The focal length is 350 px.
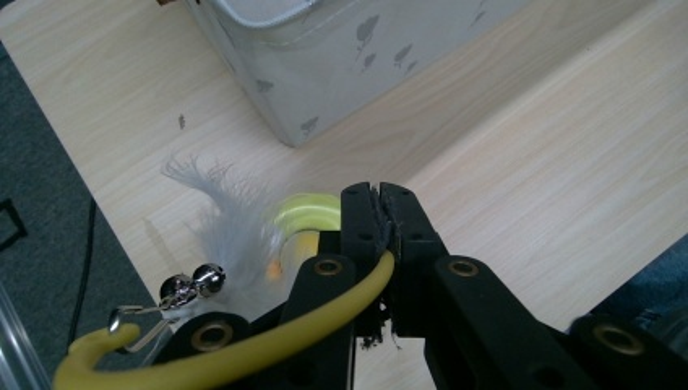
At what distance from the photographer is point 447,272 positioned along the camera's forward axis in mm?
73

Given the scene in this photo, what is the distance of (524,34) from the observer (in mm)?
379

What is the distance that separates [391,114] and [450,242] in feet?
0.464

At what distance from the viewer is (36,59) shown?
366 mm

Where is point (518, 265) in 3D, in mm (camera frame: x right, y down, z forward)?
(169, 68, 340)

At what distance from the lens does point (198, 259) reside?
33.7cm

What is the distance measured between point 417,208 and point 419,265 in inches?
1.01

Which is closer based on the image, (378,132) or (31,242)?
(378,132)

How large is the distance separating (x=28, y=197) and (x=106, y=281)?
0.325 meters

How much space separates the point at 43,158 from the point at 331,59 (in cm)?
112.4

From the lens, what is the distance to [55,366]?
898mm

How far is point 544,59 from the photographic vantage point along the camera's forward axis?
1.230 feet

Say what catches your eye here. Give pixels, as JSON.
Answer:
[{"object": "yellow-green disc", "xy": [309, 213]}, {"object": "white feather", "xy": [223, 223]}]

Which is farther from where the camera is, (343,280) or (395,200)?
(395,200)

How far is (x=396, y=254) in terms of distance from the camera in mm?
87

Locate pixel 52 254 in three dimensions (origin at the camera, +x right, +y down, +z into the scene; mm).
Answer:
(-785, 159, 941)

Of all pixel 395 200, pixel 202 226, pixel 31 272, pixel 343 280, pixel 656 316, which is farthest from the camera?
pixel 31 272

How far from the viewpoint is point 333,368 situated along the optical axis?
53mm
